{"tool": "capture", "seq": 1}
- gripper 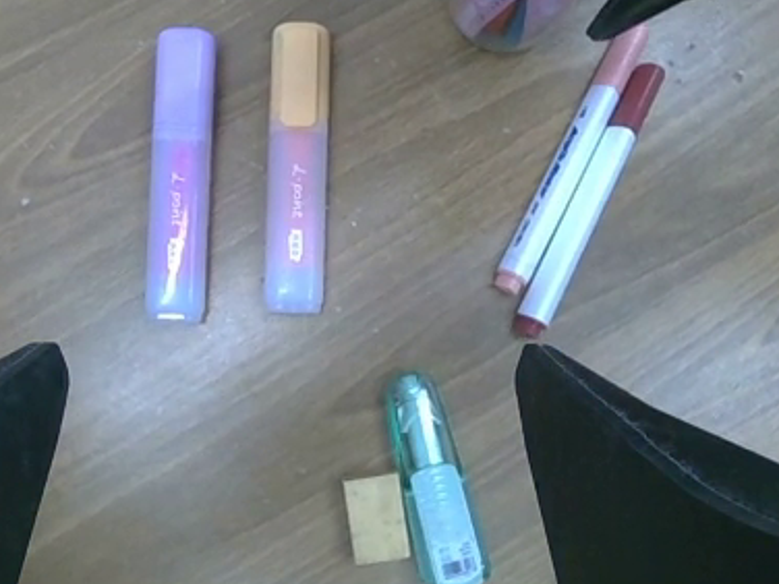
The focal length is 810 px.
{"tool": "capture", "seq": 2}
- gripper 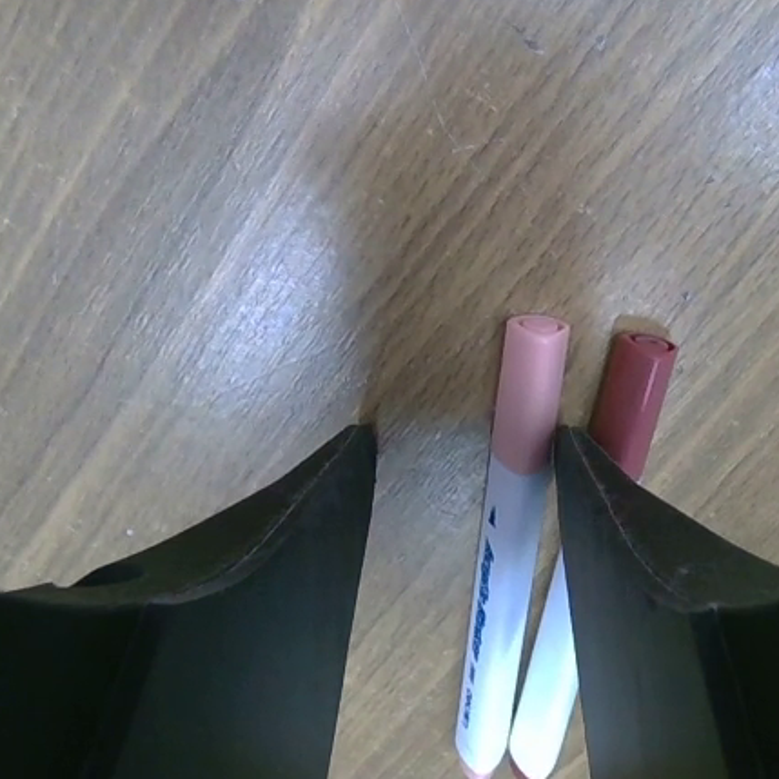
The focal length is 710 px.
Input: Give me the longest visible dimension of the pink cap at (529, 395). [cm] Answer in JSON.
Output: {"result_cm": 3.3}
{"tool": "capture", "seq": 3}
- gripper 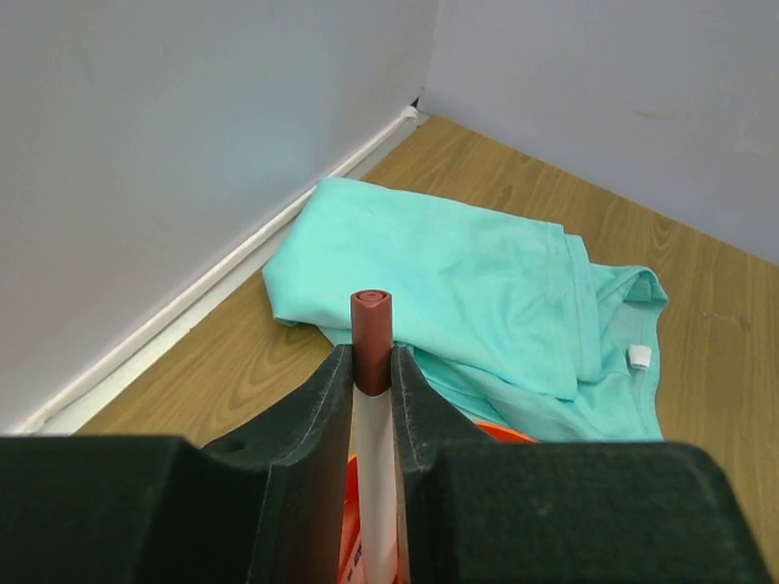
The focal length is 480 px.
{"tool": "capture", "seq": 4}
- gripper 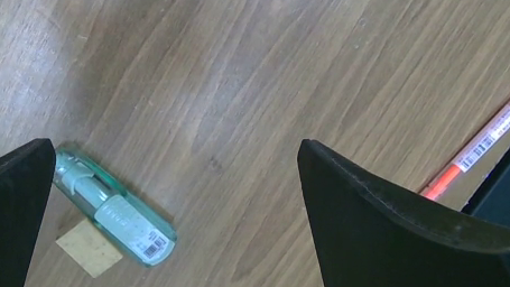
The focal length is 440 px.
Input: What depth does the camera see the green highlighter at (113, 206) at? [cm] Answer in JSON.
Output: {"result_cm": 23.5}
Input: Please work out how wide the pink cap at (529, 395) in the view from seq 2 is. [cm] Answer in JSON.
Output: {"result_cm": 1.3}
